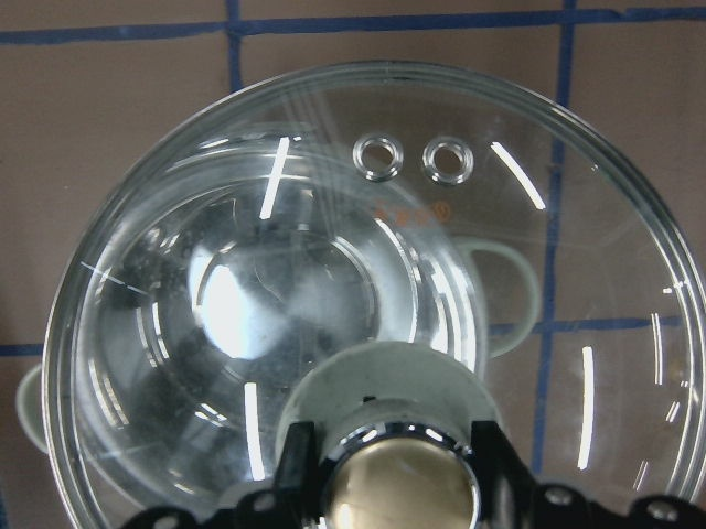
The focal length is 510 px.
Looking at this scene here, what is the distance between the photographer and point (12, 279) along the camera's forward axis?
0.40 meters

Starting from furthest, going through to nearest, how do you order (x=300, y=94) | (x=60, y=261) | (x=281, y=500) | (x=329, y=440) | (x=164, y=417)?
1. (x=60, y=261)
2. (x=164, y=417)
3. (x=300, y=94)
4. (x=329, y=440)
5. (x=281, y=500)

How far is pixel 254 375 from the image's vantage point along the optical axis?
0.836 feet

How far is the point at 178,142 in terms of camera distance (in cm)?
20.3

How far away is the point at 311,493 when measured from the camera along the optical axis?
0.440ft

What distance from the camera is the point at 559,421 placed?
0.43 meters

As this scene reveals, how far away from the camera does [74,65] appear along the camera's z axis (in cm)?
35.8

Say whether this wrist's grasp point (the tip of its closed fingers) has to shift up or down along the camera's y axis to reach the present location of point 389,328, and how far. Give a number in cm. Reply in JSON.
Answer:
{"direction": "up", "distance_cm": 2.3}

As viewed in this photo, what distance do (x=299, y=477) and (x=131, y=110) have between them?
0.33 meters

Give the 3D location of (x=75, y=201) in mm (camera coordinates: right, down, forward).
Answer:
(-210, -48, 385)

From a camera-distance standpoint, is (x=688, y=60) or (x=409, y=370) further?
(x=688, y=60)

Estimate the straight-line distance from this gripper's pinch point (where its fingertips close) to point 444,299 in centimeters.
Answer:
12.0

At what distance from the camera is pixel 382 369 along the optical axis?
0.527ft

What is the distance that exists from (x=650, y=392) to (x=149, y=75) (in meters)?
0.45

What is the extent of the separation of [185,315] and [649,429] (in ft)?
1.21

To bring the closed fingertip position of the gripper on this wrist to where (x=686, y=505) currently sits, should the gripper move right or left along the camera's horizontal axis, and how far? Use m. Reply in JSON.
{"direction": "right", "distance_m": 0.055}

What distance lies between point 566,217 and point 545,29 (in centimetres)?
13.5

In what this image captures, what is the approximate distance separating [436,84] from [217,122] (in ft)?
0.29

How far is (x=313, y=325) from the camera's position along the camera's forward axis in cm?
26.1

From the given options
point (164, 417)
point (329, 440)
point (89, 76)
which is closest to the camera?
point (329, 440)

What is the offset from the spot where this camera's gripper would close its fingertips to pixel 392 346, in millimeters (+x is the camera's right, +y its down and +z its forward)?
(0, -31, 6)

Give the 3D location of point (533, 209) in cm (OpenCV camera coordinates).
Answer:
(13.3, -4.1, 38.4)

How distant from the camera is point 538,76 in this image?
365 millimetres

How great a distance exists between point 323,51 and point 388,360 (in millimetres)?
267

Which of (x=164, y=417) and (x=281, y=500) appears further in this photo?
(x=164, y=417)

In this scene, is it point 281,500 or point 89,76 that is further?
point 89,76

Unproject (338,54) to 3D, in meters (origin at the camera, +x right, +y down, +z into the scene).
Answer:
(-0.012, -0.147, 0.358)
